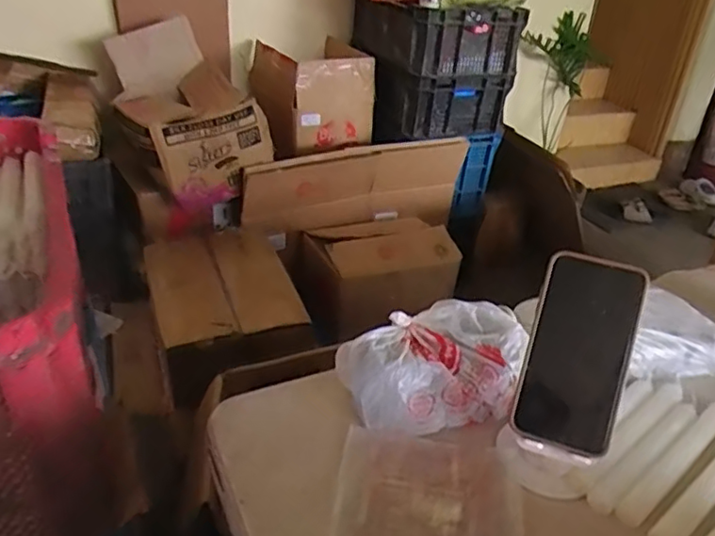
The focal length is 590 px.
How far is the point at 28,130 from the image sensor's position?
0.90 m

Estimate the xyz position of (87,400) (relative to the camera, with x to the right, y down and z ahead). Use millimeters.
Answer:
(-250, 123, 549)

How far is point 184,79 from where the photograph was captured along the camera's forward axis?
2.01 meters

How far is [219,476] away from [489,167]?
5.859ft

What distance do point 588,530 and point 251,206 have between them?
134.4 cm

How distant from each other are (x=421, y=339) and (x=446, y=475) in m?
0.13

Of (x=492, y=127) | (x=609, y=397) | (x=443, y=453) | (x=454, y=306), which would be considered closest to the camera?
(x=609, y=397)

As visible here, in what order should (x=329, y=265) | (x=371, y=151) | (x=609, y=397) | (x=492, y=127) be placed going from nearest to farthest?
(x=609, y=397), (x=329, y=265), (x=371, y=151), (x=492, y=127)

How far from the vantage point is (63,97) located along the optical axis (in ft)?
5.82

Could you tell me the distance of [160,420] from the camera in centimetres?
125.5

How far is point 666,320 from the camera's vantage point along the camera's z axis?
2.189ft

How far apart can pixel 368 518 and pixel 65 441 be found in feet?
0.97

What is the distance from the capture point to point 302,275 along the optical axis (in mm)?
1587

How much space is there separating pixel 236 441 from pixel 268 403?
0.172 feet

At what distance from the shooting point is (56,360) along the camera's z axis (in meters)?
0.49

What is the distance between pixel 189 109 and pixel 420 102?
0.72m

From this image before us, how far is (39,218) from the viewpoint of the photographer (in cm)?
72.4

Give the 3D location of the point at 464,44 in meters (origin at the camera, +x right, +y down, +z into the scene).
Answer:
(0.342, -0.709, 1.876)

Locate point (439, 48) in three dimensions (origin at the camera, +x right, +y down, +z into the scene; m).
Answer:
(0.256, -0.682, 1.837)

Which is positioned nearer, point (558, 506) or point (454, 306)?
point (558, 506)

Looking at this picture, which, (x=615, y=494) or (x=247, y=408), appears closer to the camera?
(x=615, y=494)

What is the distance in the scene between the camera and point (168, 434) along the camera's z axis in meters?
1.26

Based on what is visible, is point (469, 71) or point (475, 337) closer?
point (475, 337)
